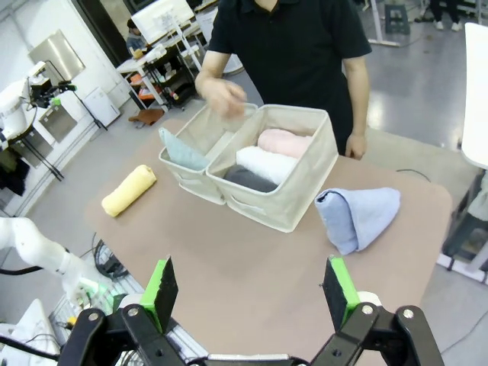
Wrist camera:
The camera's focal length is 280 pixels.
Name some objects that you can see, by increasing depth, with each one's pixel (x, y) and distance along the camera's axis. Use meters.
- light blue towel: [353, 219]; 0.474 m
- beige fabric storage bin: [282, 210]; 0.587 m
- white rolled towel: [274, 168]; 0.661 m
- dark gray rolled towel: [239, 174]; 0.704 m
- pink rolled towel: [283, 142]; 0.735 m
- light blue towel: [179, 152]; 0.772 m
- white desk: [34, 325]; 0.858 m
- yellow rolled towel: [142, 178]; 0.923 m
- beige fabric storage bin: [207, 132]; 0.932 m
- white monitor: [151, 21]; 2.529 m
- black stool: [396, 20]; 2.619 m
- white desk: [131, 65]; 2.999 m

